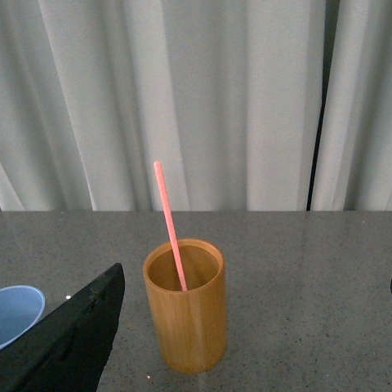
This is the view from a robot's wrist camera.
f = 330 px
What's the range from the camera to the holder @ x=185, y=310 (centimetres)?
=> That's 29.8 centimetres.
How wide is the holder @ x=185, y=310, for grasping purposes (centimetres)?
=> Close to 7.3 centimetres.
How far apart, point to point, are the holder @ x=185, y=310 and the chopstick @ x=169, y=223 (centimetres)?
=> They're about 9.1 centimetres apart.
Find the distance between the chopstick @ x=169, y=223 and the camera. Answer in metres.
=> About 0.340 metres from the camera.
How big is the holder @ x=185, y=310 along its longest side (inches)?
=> 5.7 inches end to end.
